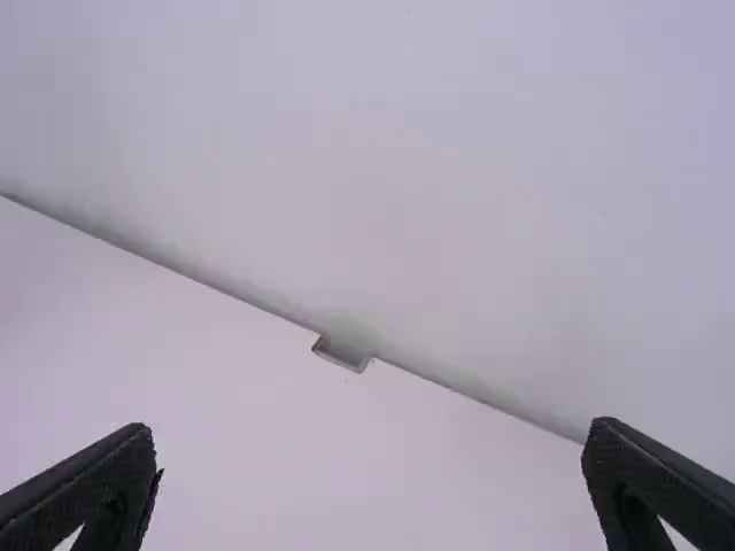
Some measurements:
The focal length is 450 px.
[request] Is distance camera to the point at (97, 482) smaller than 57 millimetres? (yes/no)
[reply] No
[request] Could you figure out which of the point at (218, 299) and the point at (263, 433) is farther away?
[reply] The point at (218, 299)
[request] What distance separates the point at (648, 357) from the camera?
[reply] 409 millimetres
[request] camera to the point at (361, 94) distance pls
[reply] 390 millimetres
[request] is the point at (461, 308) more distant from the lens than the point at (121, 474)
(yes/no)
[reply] Yes
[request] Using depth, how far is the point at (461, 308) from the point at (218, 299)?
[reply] 296 millimetres
